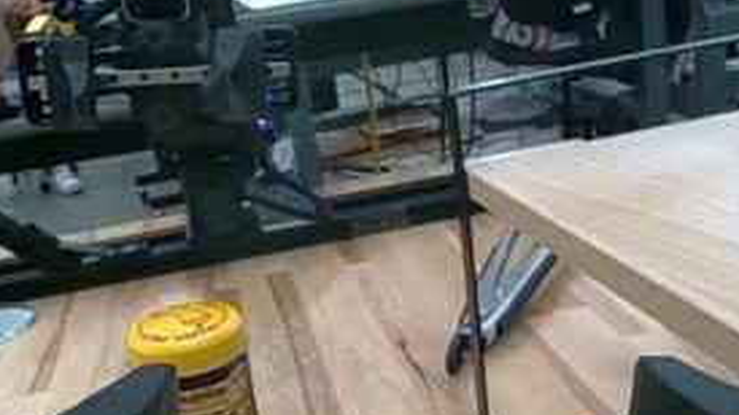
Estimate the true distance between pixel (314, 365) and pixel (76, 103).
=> ~22.3 centimetres
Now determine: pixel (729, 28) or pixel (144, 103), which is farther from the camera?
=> pixel (729, 28)
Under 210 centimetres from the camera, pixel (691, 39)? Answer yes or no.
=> no
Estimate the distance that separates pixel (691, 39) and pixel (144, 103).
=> ~278.2 centimetres
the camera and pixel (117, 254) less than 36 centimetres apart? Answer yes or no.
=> no
